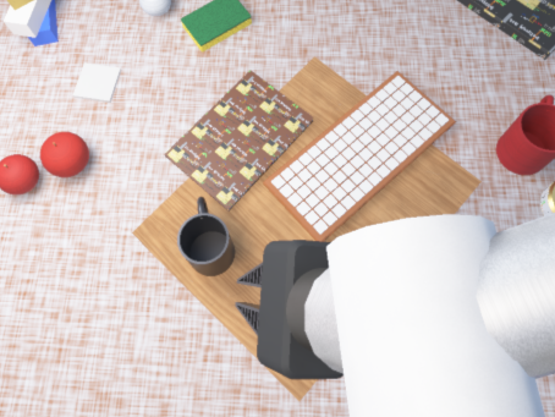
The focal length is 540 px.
(1) depth of the sponge at (216, 21)
In inches, please.
Solution: 36.0
(2) Work out how far the mug at (539, 131) is from the camera's viewpoint. In inches, please.
Solution: 33.2
(3) In this picture, how far from the camera is pixel (349, 124), in inches?
Solution: 33.7
(4) Depth of pixel (302, 219) from the viewer, in inches?
Solution: 32.0
(5) So is pixel (482, 396) further from the camera than 4.2in, would you say? Answer yes or no.
Solution: Yes.
(6) Quick one: depth of pixel (158, 256), in inches?
Solution: 32.1
